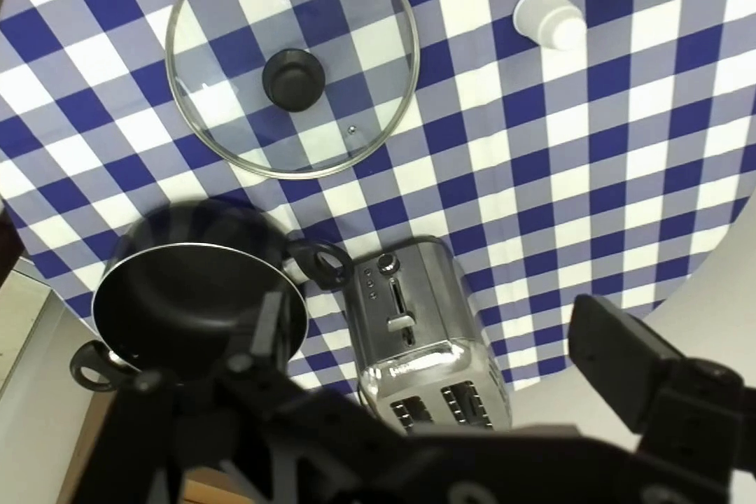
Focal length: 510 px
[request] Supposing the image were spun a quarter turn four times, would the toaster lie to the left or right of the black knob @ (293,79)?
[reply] Right
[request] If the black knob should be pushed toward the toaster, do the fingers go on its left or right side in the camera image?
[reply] Left
